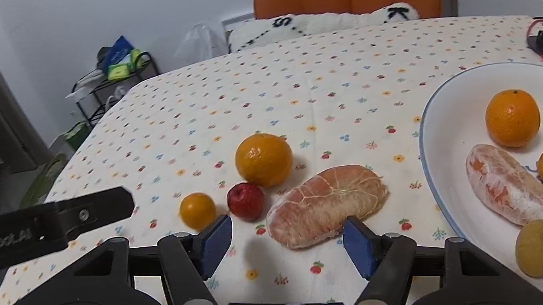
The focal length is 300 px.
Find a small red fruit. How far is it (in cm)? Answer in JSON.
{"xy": [246, 200], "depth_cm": 18.0}
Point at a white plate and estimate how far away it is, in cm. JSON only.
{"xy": [449, 127], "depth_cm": 16.9}
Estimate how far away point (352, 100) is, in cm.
26.3
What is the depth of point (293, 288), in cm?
14.6
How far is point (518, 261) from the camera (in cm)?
10.3
